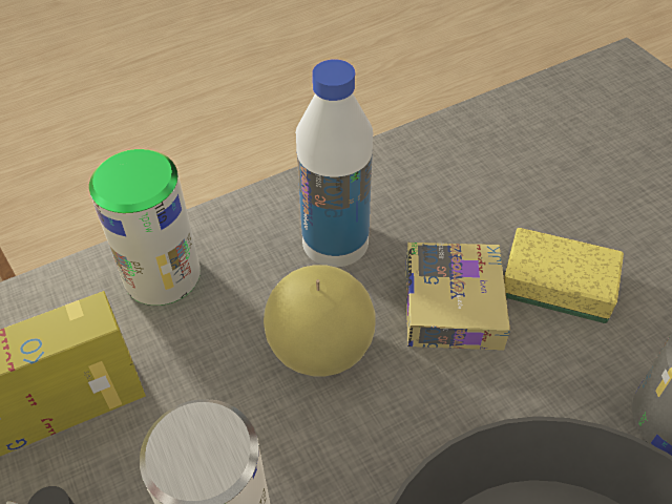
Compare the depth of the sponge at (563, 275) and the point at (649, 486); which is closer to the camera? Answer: the point at (649, 486)
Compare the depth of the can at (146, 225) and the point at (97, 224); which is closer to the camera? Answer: the can at (146, 225)
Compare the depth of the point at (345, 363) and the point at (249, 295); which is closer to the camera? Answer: the point at (345, 363)
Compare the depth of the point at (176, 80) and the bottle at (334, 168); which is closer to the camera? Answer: the bottle at (334, 168)
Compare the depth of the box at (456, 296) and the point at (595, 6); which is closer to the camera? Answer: the box at (456, 296)
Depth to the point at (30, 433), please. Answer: approx. 530 mm
